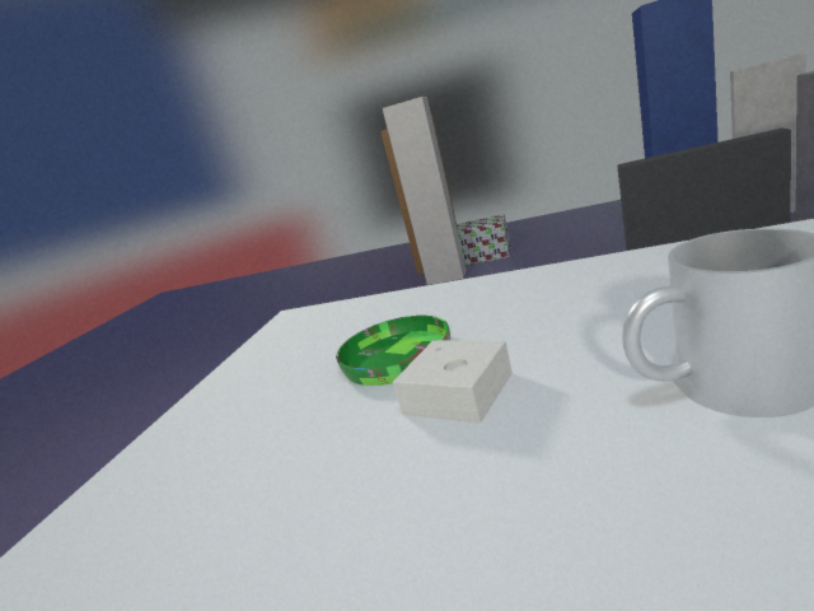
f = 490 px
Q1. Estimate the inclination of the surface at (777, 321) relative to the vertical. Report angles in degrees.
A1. 0

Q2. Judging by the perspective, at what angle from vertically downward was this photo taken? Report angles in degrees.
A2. 71

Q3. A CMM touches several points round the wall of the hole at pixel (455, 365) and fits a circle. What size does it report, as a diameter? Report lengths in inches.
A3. 0.7

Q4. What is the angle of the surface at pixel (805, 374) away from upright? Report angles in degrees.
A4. 0

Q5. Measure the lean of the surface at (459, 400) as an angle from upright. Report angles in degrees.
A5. 0

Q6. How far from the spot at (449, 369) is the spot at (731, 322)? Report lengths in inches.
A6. 7.1

